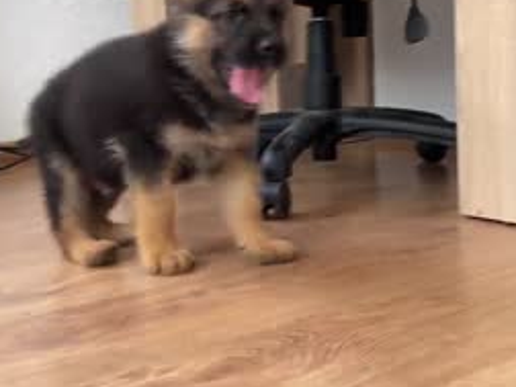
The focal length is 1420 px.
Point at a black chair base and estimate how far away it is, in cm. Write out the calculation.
Location: (332, 134)
Opposite edges: (261, 158), (451, 121)
Span in the image = √((451 - 261)² + (158 - 121)²) = 194 px
True span ≈ 30.6 cm
Depth = focal length · true span / span in the image = 1420 · 30.6 / 194 = 224.0 cm
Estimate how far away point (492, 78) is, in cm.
191.3
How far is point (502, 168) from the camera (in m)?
1.91
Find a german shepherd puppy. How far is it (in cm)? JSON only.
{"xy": [168, 115], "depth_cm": 169.4}
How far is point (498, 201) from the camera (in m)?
1.92
